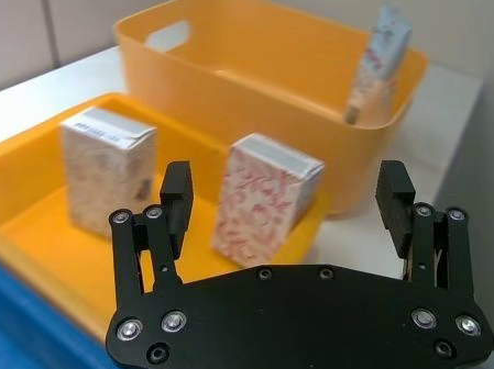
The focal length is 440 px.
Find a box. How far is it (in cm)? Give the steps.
Position in the image: (263, 210)
Opposite edges: (221, 186), (297, 220)
Apparent size = √((297 - 221)² + (220 - 186)²) = 83 px
Actual size ≈ 6.1 cm
Depth = focal length × actual size / apparent size = 440 × 6.1 / 83 = 32.3 cm
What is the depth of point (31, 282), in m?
0.233
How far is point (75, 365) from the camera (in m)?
0.218
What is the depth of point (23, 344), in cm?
25.6
